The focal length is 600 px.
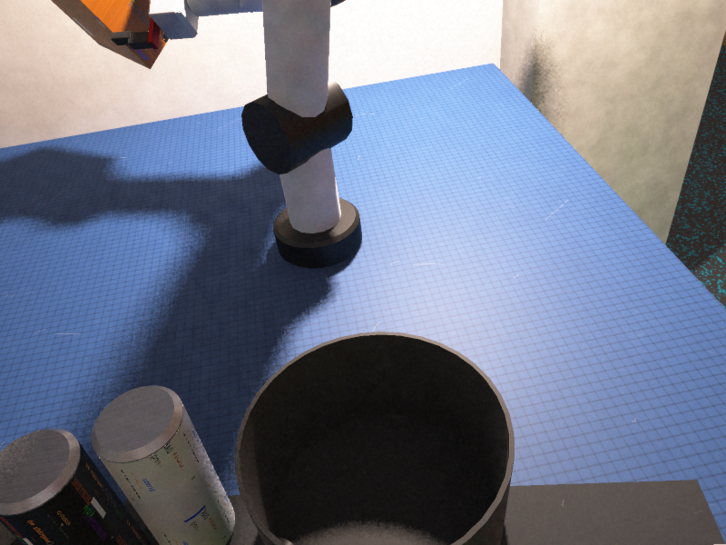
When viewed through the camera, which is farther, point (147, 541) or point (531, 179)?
point (531, 179)

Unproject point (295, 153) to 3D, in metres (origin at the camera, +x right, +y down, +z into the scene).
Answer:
(-0.062, -0.108, 0.548)

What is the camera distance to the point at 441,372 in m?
0.430

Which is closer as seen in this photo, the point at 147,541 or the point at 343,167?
the point at 147,541

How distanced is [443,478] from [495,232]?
1.005ft

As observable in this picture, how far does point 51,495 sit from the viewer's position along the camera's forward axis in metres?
0.316

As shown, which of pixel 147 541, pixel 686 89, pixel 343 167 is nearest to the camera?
pixel 147 541

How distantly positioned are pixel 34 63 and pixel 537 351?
2.716 ft

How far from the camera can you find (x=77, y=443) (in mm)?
340

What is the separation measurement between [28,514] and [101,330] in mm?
313

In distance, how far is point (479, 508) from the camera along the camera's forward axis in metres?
0.418

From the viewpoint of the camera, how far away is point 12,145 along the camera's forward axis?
0.959 m

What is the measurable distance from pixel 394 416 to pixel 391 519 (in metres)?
0.086

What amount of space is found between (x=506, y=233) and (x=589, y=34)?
78.6 centimetres

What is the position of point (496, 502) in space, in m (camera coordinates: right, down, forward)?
(0.073, 0.125, 0.325)

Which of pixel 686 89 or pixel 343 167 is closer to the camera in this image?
pixel 343 167

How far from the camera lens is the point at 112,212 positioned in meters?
0.775

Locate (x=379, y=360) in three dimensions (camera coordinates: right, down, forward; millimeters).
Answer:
(12, 65, 445)

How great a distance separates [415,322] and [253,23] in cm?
58.3

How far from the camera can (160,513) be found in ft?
1.194

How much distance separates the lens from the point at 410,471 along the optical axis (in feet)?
1.458

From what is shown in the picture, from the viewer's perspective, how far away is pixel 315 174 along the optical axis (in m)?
0.591

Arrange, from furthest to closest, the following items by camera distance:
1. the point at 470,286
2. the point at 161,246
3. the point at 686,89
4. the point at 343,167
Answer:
1. the point at 686,89
2. the point at 343,167
3. the point at 161,246
4. the point at 470,286
